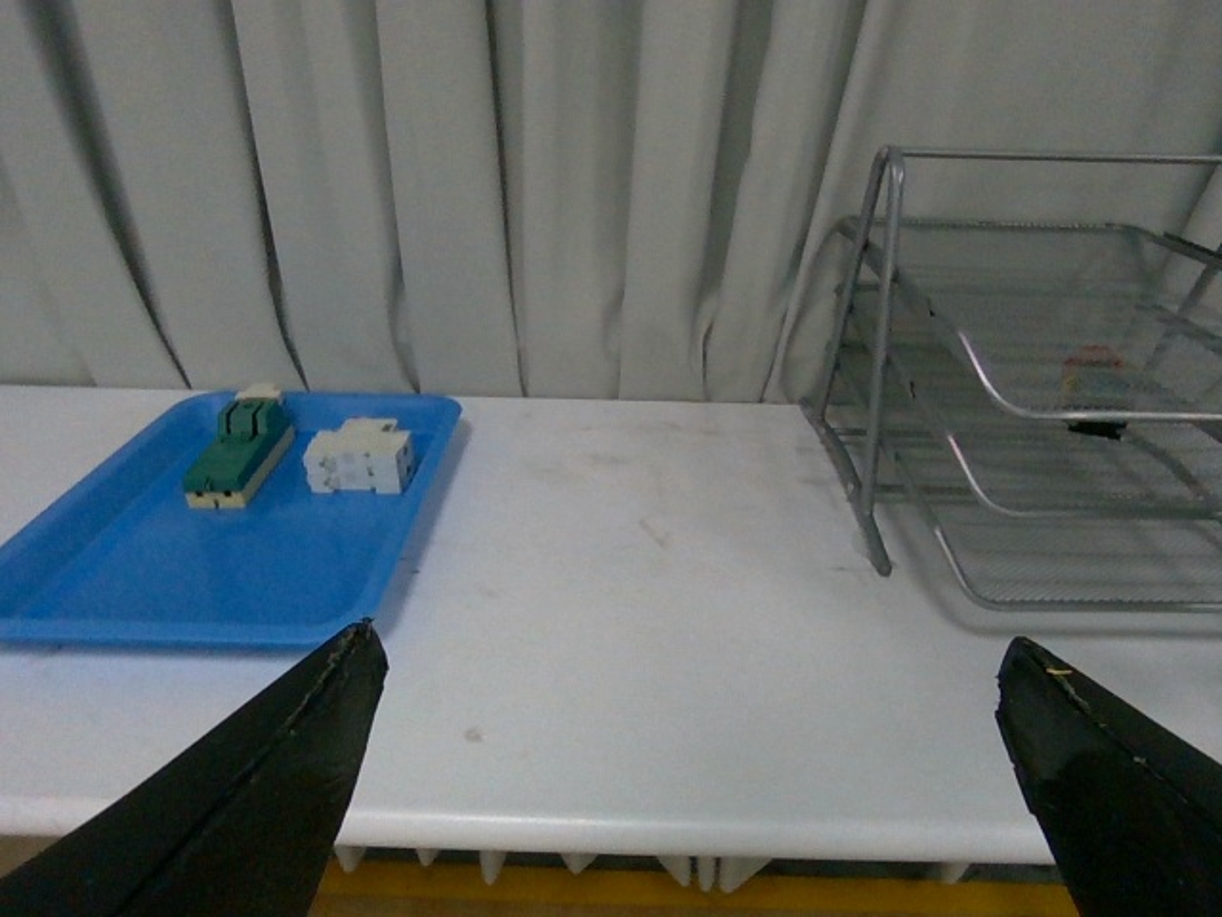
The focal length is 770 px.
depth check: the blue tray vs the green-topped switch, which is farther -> green-topped switch
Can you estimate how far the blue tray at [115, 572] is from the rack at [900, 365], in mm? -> 570
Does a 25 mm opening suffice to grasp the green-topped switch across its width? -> no
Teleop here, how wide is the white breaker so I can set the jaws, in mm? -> 84
